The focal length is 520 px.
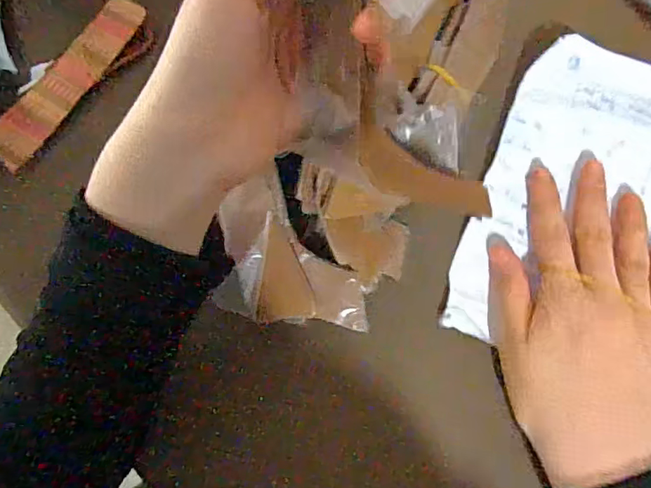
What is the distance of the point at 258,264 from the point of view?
0.296 m

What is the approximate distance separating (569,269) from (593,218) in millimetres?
37

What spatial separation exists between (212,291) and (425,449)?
16.5cm

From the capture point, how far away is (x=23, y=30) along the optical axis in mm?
330

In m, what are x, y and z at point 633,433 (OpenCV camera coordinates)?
(0.147, 0.091, 0.265)

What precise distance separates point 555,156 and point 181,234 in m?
0.233

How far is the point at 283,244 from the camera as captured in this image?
29.9 centimetres

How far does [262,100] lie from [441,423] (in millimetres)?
230

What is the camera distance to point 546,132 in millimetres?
331

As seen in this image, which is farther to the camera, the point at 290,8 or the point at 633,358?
the point at 633,358

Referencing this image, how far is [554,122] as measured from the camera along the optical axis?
0.331m

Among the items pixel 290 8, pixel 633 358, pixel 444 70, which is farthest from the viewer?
pixel 444 70

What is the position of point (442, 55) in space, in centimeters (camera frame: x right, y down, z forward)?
(6.9, -11.3, 31.4)

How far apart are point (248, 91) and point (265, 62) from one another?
15 millimetres

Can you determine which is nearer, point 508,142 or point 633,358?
point 633,358

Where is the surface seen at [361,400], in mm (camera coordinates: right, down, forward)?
(21, 98, 334)

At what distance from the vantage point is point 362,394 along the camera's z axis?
33.5 centimetres

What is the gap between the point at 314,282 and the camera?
30.7 centimetres

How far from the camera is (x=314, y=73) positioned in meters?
0.242

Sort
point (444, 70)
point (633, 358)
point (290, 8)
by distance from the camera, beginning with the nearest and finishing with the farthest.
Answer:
point (290, 8) < point (633, 358) < point (444, 70)

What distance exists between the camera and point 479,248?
1.067 feet

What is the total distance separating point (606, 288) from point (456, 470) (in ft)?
0.460

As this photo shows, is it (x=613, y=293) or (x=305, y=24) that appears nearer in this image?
(x=305, y=24)
